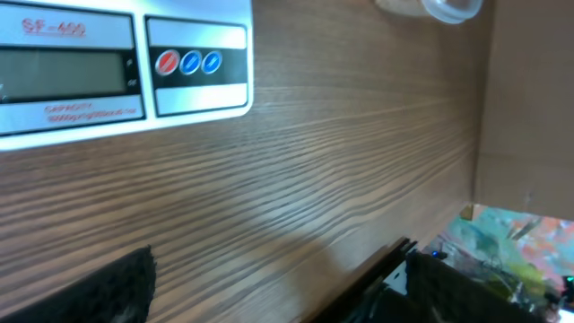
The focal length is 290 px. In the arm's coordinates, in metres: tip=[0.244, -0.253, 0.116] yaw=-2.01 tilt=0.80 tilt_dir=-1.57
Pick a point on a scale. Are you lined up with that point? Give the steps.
Scale: pixel (120, 66)
Where the gripper would land if it went straight down: (151, 190)
Gap right in the image: about -0.018 m
Gap up in the image: about 0.074 m
Image right, in the arm's axes = (cos(yaw), sin(yaw)) = (cos(-2.01), sin(-2.01)) = (-0.425, -0.905)
Image up, in the arm's axes = (-sin(yaw), cos(yaw)) = (0.905, -0.425)
Move = gap right * image right + gap up * image up = -0.018 * (-0.425, -0.905) + 0.074 * (0.905, -0.425) = (0.075, -0.015) m
Goal = tip + move = (0.244, -0.253) + (0.075, -0.015) = (0.319, -0.268) m
Distance to move = sqrt(0.075^2 + (-0.015)^2) = 0.076 m
Lined up (within 0.02 m)? 0.076 >= 0.02, so no
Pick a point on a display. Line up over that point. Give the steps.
Display: pixel (40, 73)
Where the gripper would land if it went straight down: (151, 190)
Gap right in the image: about -0.052 m
Gap up in the image: about 0.067 m
Image right, in the arm's axes = (cos(yaw), sin(yaw)) = (cos(-2.01), sin(-2.01)) = (-0.425, -0.905)
Image up, in the arm's axes = (-sin(yaw), cos(yaw)) = (0.905, -0.425)
Move = gap right * image right + gap up * image up = -0.052 * (-0.425, -0.905) + 0.067 * (0.905, -0.425) = (0.083, 0.019) m
Goal = tip + move = (0.244, -0.253) + (0.083, 0.019) = (0.327, -0.234) m
Distance to move = sqrt(0.083^2 + 0.019^2) = 0.085 m
Lined up already (within 0.02 m)? 0.085 >= 0.02, so no
